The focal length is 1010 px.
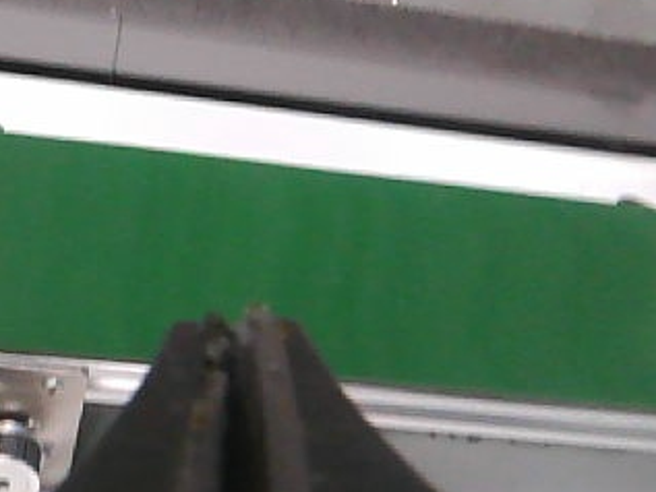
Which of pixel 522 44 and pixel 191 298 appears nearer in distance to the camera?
pixel 191 298

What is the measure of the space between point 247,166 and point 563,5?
315 mm

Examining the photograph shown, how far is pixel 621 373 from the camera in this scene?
0.435 meters

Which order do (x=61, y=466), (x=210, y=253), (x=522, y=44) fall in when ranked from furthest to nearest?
(x=522, y=44) > (x=210, y=253) > (x=61, y=466)

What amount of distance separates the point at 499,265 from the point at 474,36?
0.238 m

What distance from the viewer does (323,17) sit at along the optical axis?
64.0cm

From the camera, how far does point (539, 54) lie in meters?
0.678

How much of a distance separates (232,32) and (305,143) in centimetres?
8.6

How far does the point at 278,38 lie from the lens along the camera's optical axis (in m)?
0.647

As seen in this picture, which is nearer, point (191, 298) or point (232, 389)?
point (232, 389)

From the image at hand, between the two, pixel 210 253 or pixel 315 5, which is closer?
pixel 210 253

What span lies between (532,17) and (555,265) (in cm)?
24.5

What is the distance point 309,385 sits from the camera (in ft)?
0.340

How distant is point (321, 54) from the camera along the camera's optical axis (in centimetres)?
66.1

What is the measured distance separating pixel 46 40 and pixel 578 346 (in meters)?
0.382

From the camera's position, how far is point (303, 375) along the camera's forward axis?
10.6 cm

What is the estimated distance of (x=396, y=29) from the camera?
0.652 meters

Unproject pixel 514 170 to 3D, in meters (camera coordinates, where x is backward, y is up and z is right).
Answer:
(-0.694, 0.051, 0.124)

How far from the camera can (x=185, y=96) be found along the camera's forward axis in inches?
26.51

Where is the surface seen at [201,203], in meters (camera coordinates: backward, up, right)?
(-0.460, 0.019, -0.057)

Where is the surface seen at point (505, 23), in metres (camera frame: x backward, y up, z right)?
(-0.659, 0.144, 0.114)

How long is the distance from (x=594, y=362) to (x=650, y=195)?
30.3 cm

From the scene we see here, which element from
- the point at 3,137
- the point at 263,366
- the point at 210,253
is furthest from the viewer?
the point at 3,137
